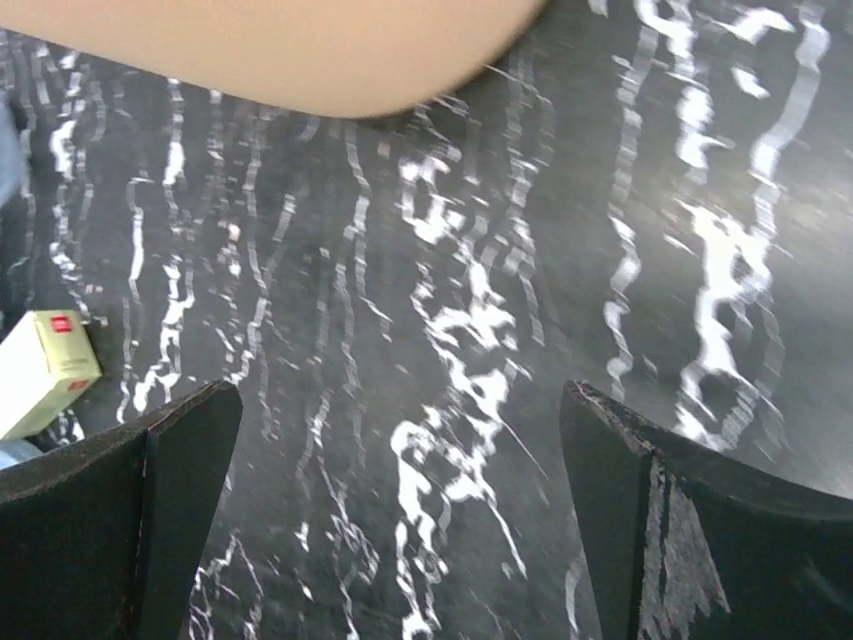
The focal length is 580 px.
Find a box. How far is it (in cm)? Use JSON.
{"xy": [40, 370], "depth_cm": 39.9}
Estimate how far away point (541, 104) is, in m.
0.25
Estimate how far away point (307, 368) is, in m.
0.33
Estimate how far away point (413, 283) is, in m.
0.29
